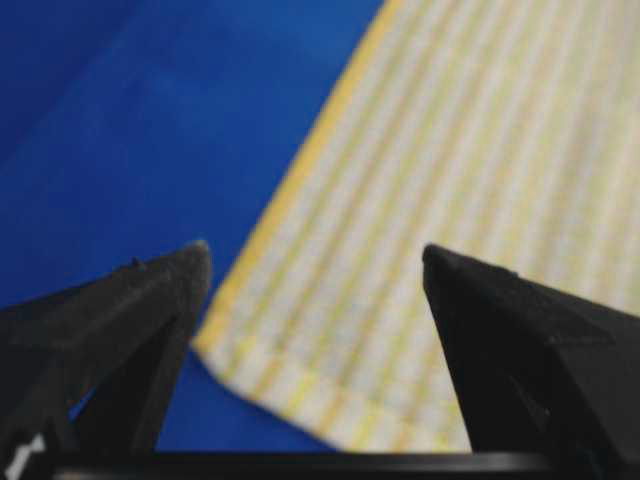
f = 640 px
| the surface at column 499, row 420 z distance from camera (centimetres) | 12.5 |
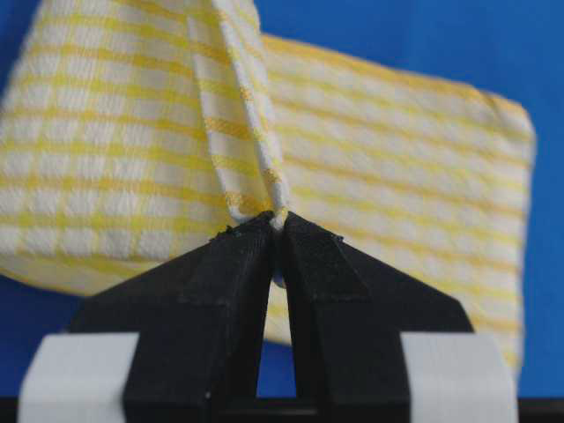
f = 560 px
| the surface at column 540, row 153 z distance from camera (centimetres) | 25.6 |
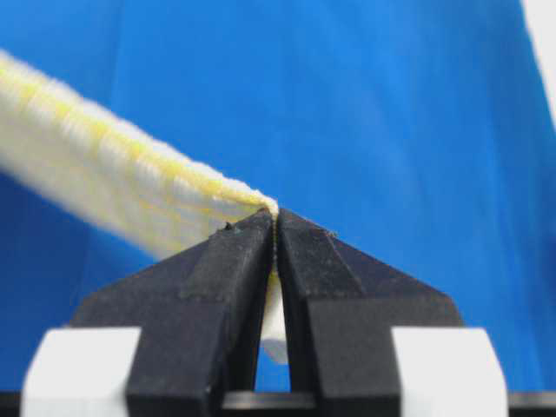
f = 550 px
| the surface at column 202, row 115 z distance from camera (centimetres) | 33.7 |
